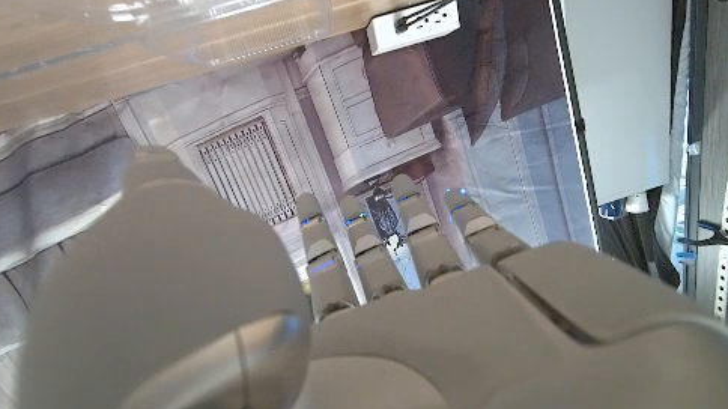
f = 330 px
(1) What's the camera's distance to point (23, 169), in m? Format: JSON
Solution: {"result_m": 0.579}
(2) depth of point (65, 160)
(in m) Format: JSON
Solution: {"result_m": 0.580}
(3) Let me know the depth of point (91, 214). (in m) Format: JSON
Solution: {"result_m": 0.592}
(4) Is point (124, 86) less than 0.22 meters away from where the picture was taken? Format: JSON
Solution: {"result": false}
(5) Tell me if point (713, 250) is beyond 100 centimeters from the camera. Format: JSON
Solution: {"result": true}
